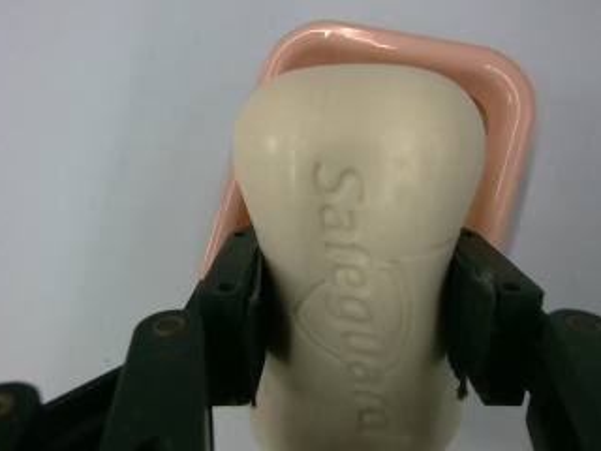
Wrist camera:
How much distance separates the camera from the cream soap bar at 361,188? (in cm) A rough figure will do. I'd estimate 7 centimetres.
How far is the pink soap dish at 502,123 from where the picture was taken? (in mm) Somewhere near 120 millimetres.
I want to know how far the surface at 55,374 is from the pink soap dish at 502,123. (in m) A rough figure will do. The distance is about 0.21 metres.
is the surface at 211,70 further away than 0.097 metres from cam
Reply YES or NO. YES
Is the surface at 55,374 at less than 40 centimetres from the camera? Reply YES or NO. YES
